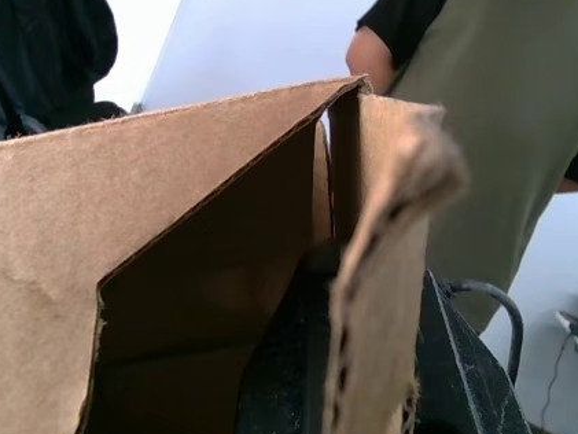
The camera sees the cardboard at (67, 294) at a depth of 5.9 cm.
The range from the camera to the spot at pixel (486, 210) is 87.8 cm.
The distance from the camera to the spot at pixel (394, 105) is 6.0 cm.
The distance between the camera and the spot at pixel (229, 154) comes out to 6.2 cm.
